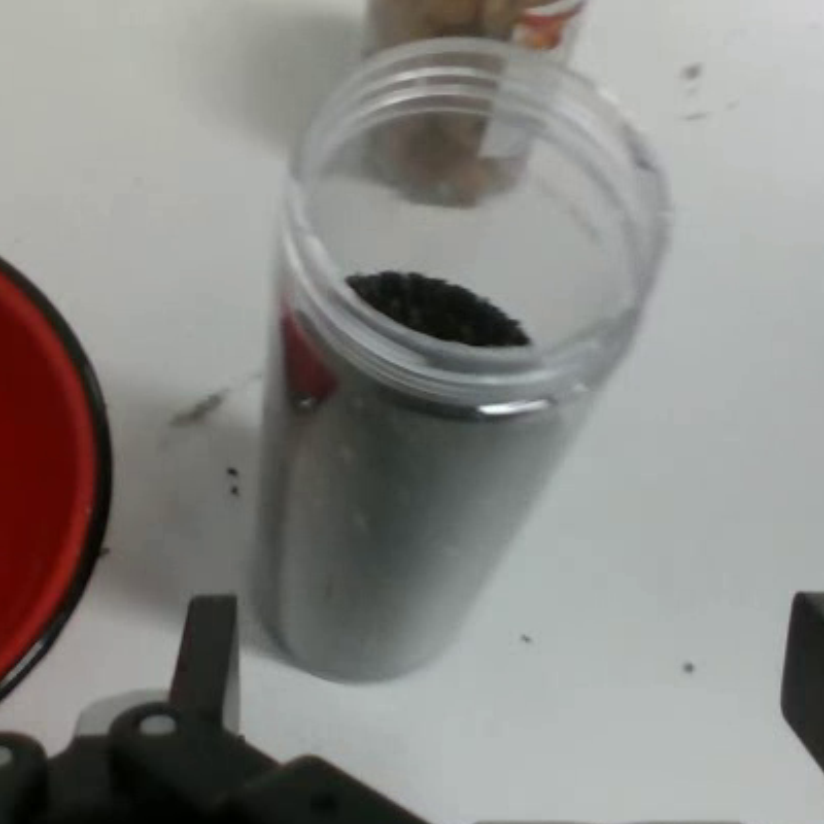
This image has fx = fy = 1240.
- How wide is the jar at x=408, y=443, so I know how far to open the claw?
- About 5.7cm.
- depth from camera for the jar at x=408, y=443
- About 21.0cm.
